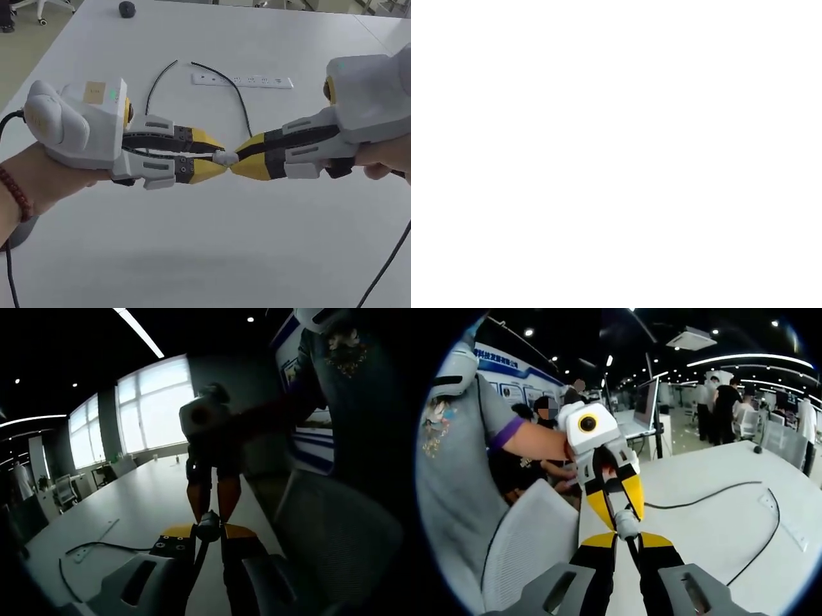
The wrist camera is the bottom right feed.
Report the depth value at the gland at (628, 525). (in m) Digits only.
0.111
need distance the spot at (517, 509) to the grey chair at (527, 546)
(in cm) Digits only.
8.5
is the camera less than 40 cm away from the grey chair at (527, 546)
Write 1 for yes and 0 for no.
1
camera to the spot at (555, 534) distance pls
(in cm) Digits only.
28.6
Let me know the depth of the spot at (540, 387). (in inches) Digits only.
93.8
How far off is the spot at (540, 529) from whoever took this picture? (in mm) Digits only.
256
